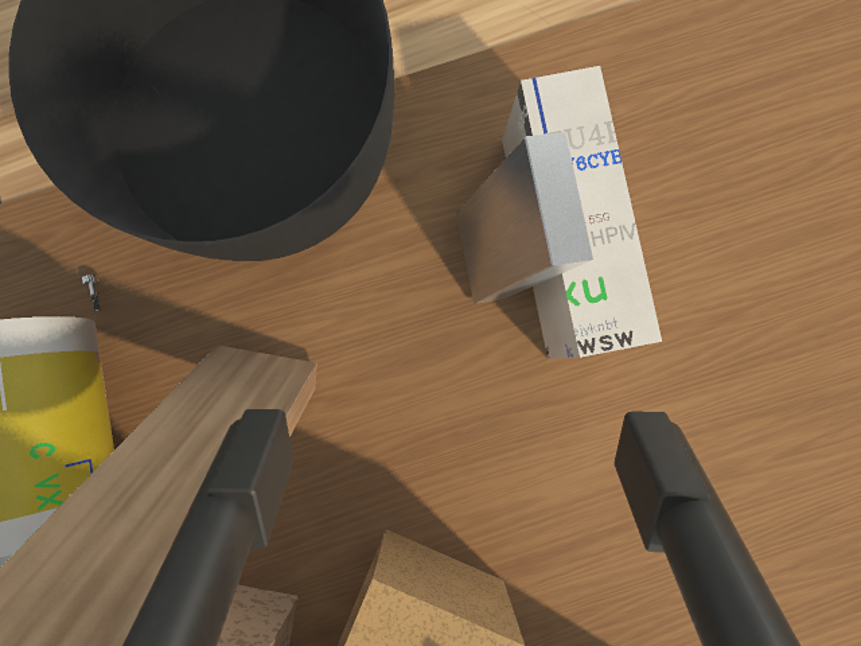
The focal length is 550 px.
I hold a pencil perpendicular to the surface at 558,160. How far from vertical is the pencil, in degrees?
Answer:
14
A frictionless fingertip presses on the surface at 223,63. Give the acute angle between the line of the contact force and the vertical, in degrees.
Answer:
0
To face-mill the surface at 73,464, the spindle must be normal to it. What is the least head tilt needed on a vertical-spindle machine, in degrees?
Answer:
62
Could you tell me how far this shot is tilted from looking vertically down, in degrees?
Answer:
4
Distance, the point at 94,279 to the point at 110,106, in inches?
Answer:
3
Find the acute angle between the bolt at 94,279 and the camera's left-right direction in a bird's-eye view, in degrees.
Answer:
75
